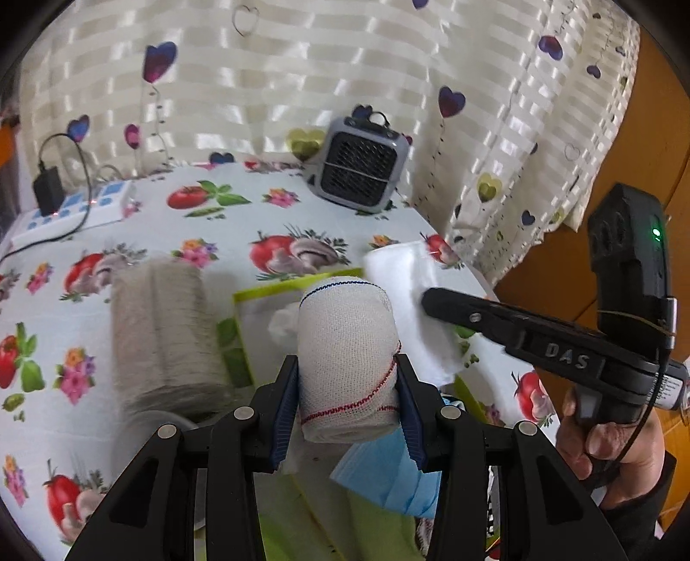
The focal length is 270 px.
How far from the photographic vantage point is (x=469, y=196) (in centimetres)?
52.2

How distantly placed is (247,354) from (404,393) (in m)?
0.125

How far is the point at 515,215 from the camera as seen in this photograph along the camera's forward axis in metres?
0.693

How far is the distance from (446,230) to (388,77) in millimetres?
340

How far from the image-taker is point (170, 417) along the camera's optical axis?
10.8 centimetres

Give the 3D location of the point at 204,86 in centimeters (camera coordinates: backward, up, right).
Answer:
(-26.0, 30.5, -20.6)

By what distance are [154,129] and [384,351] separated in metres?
0.464

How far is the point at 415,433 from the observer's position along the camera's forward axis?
3.02 inches

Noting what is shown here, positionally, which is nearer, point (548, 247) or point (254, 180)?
point (254, 180)

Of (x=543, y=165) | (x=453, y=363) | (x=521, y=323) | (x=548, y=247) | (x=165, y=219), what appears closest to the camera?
(x=521, y=323)

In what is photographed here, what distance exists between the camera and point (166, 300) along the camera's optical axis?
14.8 cm

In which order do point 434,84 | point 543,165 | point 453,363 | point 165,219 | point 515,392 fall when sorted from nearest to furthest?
point 453,363, point 515,392, point 165,219, point 434,84, point 543,165

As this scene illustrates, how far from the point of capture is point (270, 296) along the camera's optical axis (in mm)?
222

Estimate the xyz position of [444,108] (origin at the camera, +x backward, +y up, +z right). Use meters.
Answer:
(-0.393, 0.354, 0.193)

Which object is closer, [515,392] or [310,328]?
[310,328]

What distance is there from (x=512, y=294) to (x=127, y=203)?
113.4 centimetres

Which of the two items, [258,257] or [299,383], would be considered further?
[258,257]

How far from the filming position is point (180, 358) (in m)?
0.130

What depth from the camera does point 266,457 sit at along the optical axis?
0.063 meters

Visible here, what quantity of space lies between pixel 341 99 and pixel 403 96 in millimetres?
124

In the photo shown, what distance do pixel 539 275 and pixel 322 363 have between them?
3.169 feet

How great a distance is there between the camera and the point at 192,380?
126 millimetres

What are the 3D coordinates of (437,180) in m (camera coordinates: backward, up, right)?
(-0.500, 0.237, 0.197)
